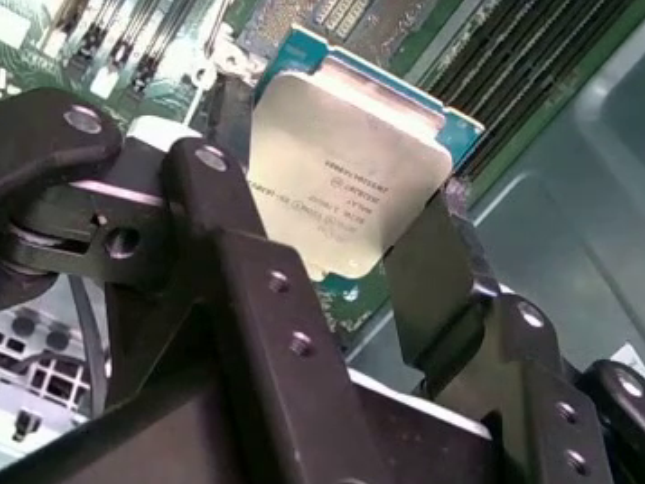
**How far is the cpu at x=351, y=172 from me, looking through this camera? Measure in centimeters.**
14.5 cm

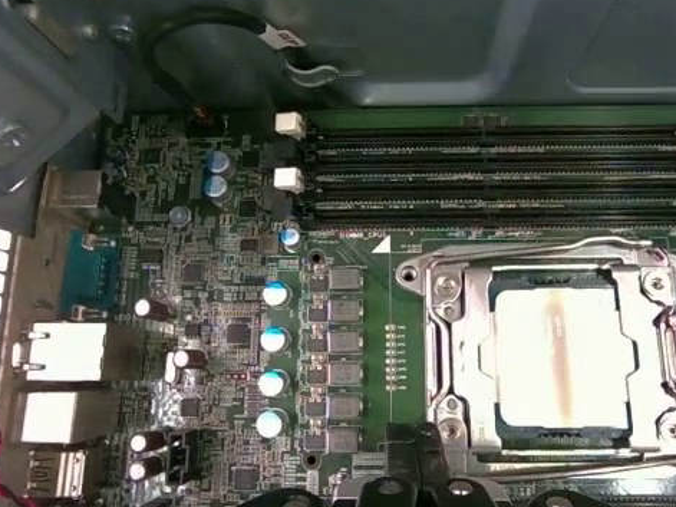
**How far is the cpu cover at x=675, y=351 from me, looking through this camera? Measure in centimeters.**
17.6 cm

